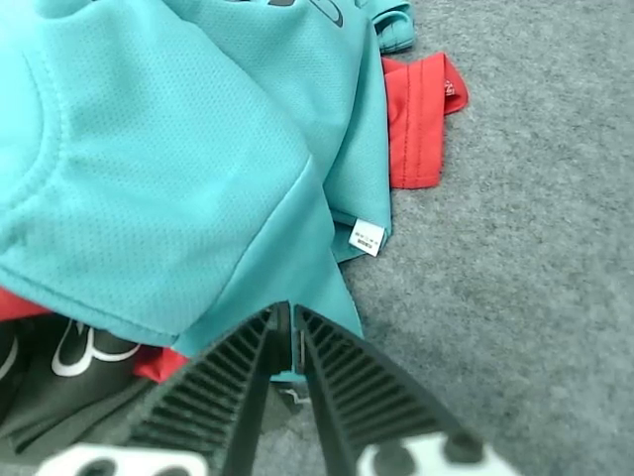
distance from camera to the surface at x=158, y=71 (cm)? Approximately 13 cm.
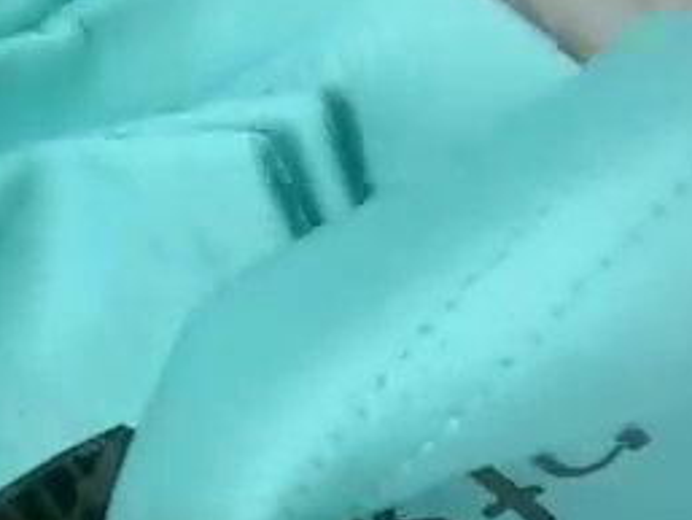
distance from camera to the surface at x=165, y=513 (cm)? Approximately 11 cm.
